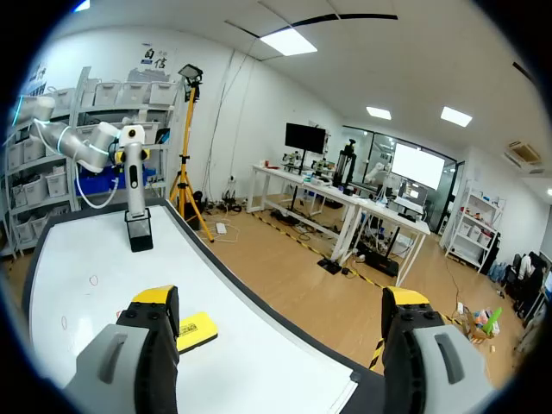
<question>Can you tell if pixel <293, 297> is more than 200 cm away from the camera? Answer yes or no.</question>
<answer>No.</answer>
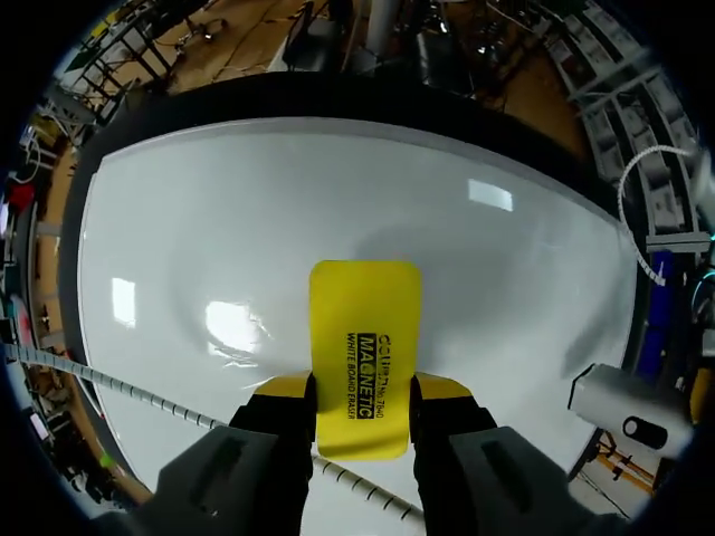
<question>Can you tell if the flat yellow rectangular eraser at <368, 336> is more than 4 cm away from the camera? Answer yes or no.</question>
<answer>Yes.</answer>
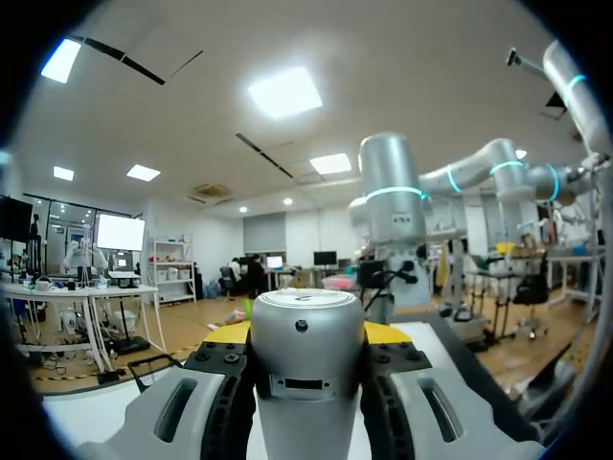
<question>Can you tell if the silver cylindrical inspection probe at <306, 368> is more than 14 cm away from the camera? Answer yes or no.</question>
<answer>No.</answer>
